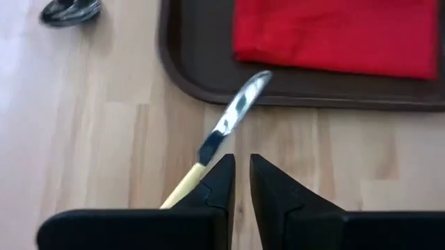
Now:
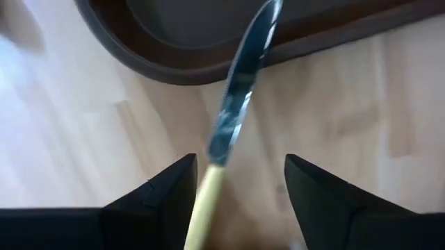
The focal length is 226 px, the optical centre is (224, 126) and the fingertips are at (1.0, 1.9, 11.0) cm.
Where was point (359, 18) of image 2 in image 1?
[305, 96]
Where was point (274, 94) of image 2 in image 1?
[251, 131]
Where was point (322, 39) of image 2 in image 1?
[285, 102]
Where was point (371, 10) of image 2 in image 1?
[312, 95]
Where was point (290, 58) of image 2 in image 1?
[266, 106]
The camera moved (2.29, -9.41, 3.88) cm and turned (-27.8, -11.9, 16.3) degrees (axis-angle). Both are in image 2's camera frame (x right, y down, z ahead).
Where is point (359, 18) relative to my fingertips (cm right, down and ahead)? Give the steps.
Match in image 1: (305, 96)
Lens distortion: small
With the camera's turn undone = (305, 96) rotated by (27.8, 11.9, -16.3) degrees = (358, -88)
Disparity in y = -88 - 18 = -106 px
Pixels from centre = -88 - 126 = -214 px
Depth = (focal length * move down - pixels from centre * move ahead) / disparity = (226 * (-9.41) - (-214) * 3.88) / (-106) = (-2126.66 - (-830.32)) / (-106) = -1296.34 / (-106) = 12.2 cm
Right of the camera ~ 7.4 cm
Down from the camera ~ -6.0 cm
From the fingertips = (right, down, depth) - fingertips = (7.4, -6.0, 12.2) - (1.0, 1.9, 11.0) = (6.4, -7.9, 1.2) cm
If I closed now, would that point be between the fingertips? no
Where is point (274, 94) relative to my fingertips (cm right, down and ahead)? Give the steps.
Match in image 1: (251, 131)
Lens distortion: small
With the camera's turn undone = (251, 131) rotated by (27.8, 11.9, -16.3) degrees = (290, -6)
Disparity in y = -6 - 94 = -100 px
Pixels from centre = -6 - 126 = -132 px
Depth = (focal length * move down - pixels from centre * move ahead) / disparity = (226 * (-9.41) - (-132) * 3.88) / (-100) = (-2126.66 - (-512.16)) / (-100) = -1614.5 / (-100) = 16.1 cm
Right of the camera = (x - centre x) * depth / focal length = (274 - 224) * 16.1 / 226 = 3.6 cm
Down from the camera = (y - centre y) * depth / focal length = (94 - 126) * 16.1 / 226 = -2.3 cm
From the fingertips = (right, down, depth) - fingertips = (3.6, -2.3, 16.1) - (1.0, 1.9, 11.0) = (2.6, -4.2, 5.1) cm
If I closed now, would that point be between the fingertips? no
